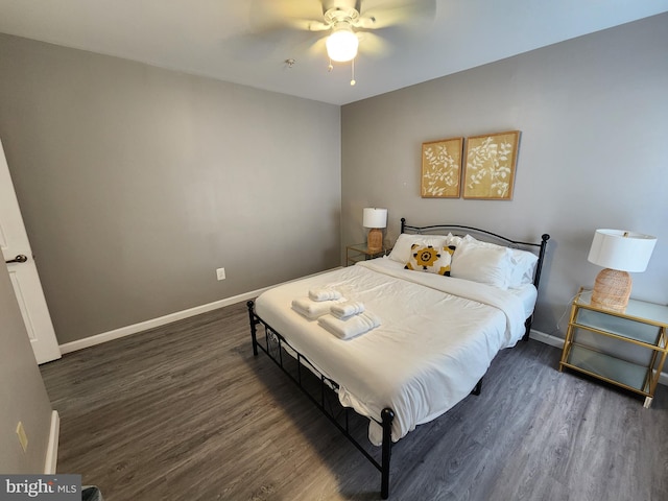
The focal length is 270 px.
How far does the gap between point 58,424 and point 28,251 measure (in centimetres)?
138

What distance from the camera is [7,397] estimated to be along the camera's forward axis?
121 centimetres

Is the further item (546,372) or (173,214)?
(173,214)

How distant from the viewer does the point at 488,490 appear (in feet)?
4.63

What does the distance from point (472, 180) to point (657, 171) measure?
1.29m

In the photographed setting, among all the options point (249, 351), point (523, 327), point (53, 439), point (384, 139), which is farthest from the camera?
point (384, 139)

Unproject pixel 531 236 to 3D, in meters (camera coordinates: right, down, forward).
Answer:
(1.91, -0.14, 2.64)

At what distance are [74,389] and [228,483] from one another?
5.31ft

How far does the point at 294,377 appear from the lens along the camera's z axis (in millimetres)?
2246

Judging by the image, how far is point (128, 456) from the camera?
162 centimetres

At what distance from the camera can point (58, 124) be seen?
229 cm

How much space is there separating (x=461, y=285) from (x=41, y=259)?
12.0ft

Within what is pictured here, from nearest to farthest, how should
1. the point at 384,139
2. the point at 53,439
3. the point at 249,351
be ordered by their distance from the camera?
the point at 53,439
the point at 249,351
the point at 384,139

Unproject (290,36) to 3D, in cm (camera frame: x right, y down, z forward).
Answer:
(-33, -164, 209)

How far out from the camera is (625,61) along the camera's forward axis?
6.65ft

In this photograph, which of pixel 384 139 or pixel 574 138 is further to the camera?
pixel 384 139

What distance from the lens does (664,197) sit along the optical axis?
6.49 feet

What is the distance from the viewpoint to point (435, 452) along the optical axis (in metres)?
1.62

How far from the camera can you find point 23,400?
1.38 metres

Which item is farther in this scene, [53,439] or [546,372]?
[546,372]

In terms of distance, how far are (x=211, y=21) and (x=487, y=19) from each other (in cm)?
195

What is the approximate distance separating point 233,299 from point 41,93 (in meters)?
2.58

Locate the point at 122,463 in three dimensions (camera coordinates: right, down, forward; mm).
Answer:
(-1222, 1235, 1577)
